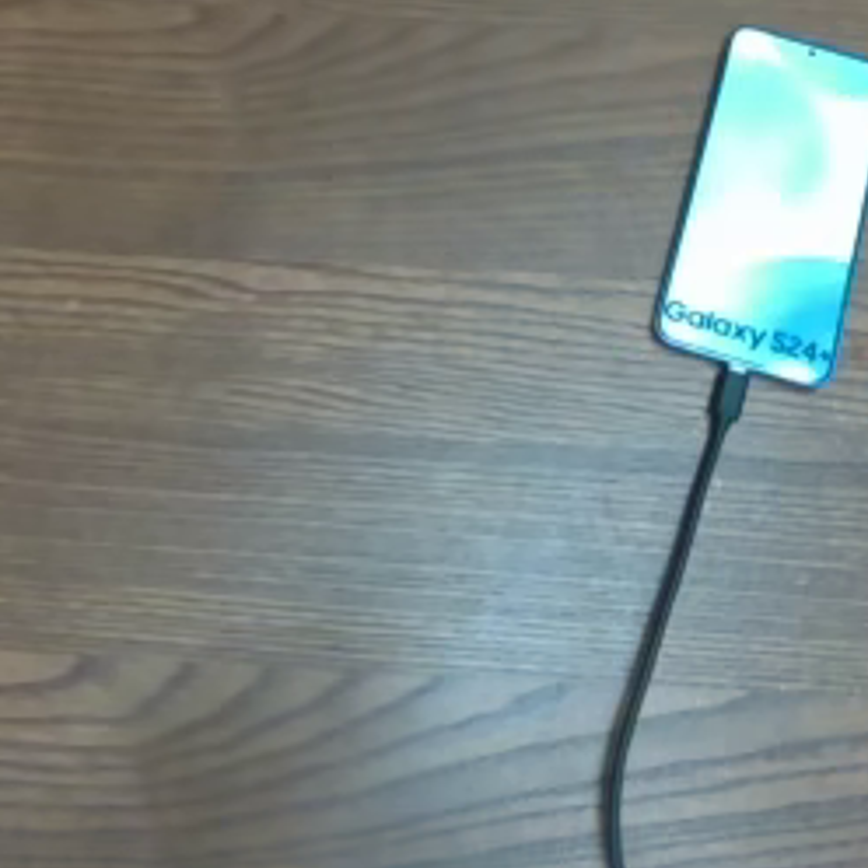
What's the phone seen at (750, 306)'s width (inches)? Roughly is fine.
3in

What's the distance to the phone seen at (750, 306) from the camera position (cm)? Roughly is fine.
47cm

